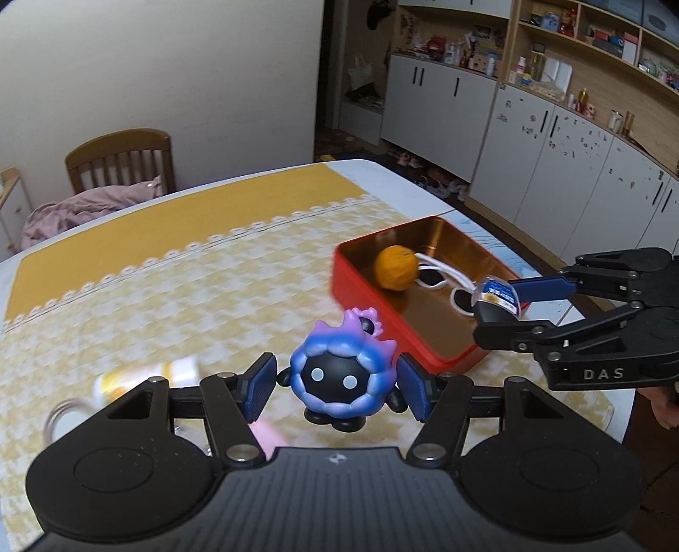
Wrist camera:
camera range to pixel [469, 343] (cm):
34.0
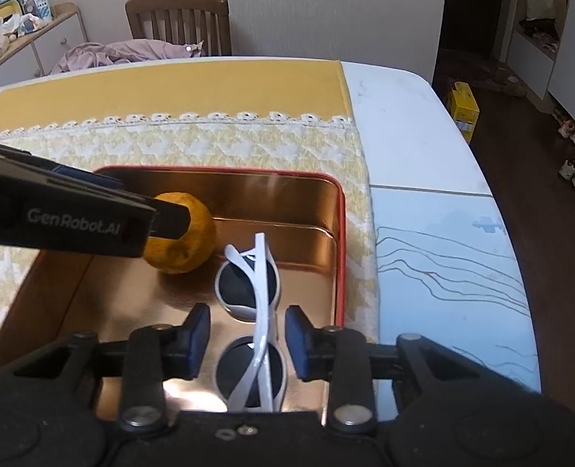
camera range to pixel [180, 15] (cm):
98.7
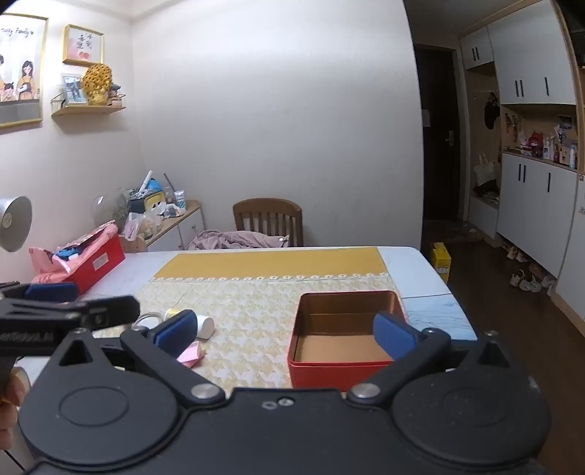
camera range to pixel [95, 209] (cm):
99.7
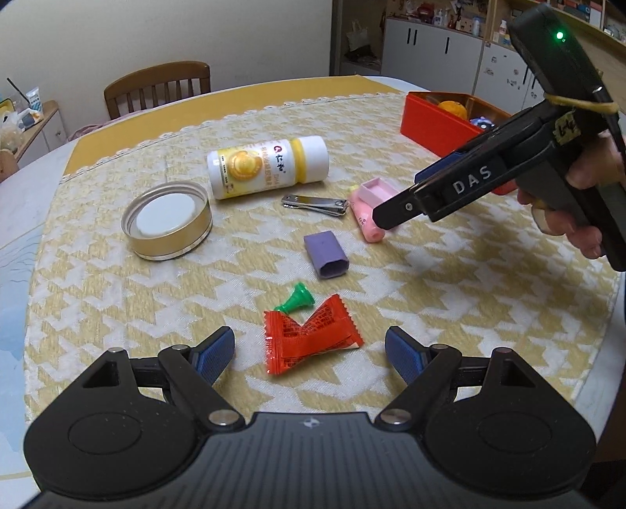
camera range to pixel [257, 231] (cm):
23.3
